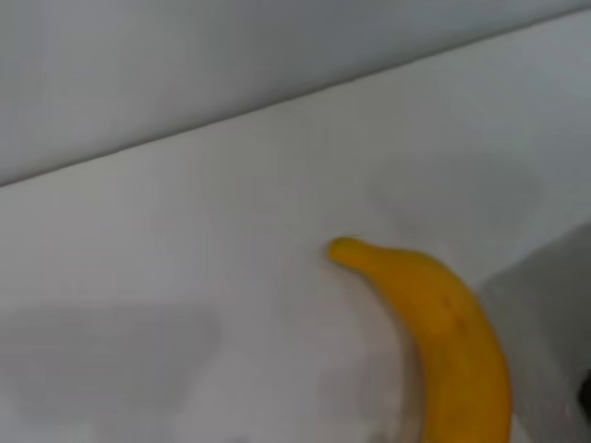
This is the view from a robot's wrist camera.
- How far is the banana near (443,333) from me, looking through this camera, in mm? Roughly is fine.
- Roughly 263mm
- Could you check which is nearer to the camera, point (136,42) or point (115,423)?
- Point (115,423)
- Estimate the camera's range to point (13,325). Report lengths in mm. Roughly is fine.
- Roughly 271mm
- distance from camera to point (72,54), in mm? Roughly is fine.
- Roughly 282mm
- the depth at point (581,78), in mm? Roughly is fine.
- Roughly 409mm
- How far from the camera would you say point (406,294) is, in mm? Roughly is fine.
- Roughly 276mm
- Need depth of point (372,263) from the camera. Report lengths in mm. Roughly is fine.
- Roughly 288mm
